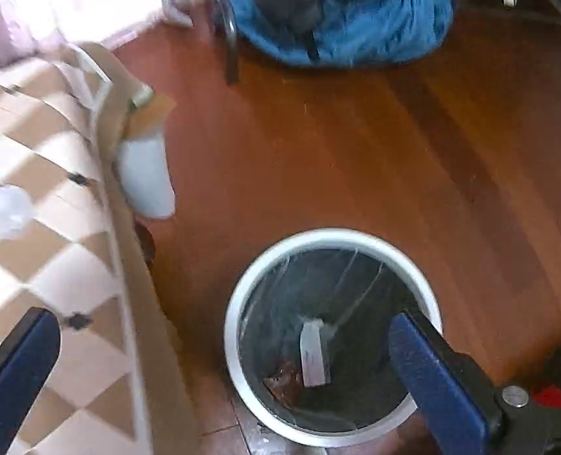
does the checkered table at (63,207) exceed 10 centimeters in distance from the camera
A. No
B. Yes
B
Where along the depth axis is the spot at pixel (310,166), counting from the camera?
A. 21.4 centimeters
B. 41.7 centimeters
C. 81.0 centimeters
C
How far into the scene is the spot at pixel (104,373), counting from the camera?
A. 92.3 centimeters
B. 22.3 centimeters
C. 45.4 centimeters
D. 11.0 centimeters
B
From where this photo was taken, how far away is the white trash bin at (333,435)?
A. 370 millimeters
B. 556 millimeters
A
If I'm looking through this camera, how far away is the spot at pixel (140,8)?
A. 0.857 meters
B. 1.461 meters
A
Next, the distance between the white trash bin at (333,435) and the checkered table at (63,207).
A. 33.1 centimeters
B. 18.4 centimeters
A
